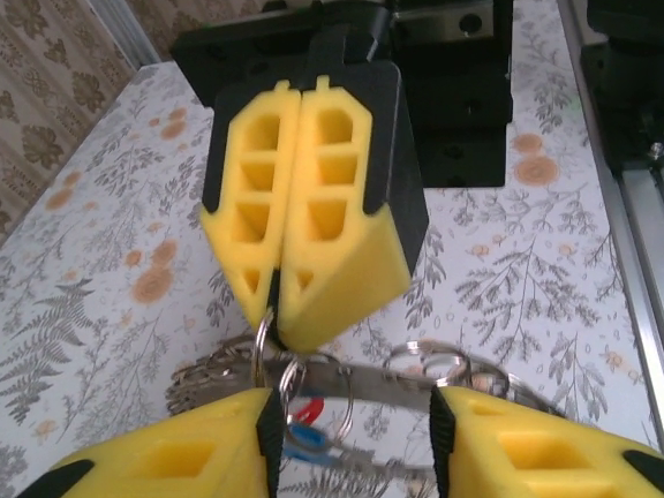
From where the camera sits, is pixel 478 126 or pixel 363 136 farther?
pixel 478 126

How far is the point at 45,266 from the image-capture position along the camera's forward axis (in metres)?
0.541

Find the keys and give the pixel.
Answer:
(302,423)

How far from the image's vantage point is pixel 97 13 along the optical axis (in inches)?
31.12

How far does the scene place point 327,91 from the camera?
0.370 feet

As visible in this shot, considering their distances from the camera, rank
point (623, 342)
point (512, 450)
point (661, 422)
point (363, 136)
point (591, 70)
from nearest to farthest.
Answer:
point (512, 450) → point (363, 136) → point (661, 422) → point (623, 342) → point (591, 70)

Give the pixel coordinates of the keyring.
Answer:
(372,387)

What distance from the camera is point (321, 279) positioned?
0.102 metres

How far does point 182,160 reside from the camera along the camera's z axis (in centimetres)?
59.9

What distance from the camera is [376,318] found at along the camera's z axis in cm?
37.2

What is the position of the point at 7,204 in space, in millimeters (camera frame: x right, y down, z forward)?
(-459, -63, 644)

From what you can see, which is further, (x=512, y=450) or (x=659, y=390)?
(x=659, y=390)

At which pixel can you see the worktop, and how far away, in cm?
(113, 266), 50.6 cm

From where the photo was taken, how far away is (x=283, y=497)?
30.9 centimetres

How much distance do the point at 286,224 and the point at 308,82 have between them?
38 mm

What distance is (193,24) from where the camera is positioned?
0.813m

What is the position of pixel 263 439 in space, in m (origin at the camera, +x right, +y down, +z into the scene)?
(-0.012, 0.034, 0.080)

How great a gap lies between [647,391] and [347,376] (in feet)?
0.884

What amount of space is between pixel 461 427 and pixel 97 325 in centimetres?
46.6
